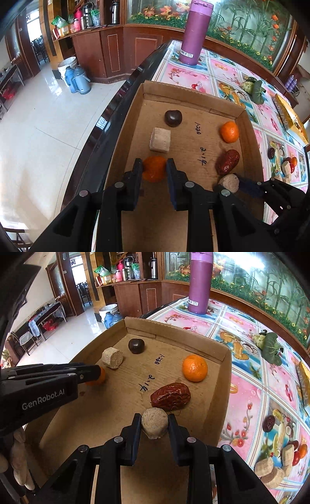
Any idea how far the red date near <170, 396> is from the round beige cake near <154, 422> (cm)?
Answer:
3.3
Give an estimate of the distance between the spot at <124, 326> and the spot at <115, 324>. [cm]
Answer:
2.4
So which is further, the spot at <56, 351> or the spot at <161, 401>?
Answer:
spot at <56, 351>
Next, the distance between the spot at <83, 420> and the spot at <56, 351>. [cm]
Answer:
227.7
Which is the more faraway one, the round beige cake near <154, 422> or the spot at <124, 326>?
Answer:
spot at <124, 326>
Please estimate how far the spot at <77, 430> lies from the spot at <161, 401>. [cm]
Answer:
11.7
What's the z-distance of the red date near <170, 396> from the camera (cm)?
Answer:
12.2
